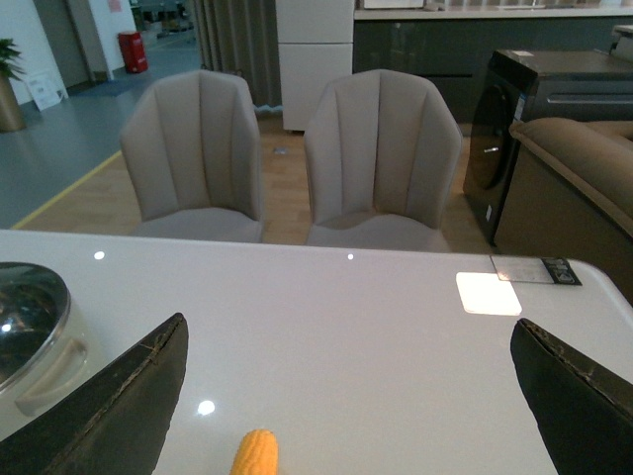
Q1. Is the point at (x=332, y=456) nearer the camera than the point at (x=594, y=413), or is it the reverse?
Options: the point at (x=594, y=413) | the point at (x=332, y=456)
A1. the point at (x=594, y=413)

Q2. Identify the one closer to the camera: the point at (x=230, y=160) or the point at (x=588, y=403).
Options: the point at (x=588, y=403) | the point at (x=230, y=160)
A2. the point at (x=588, y=403)

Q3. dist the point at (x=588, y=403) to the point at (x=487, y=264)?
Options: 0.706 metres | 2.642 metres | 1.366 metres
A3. 0.706 metres

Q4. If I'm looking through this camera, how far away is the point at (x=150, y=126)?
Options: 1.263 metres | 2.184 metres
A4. 1.263 metres

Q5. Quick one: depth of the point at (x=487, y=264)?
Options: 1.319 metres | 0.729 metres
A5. 0.729 metres

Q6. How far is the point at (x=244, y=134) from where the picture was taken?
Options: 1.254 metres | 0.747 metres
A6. 1.254 metres

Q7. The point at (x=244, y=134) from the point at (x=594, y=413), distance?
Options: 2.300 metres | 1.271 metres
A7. 1.271 metres

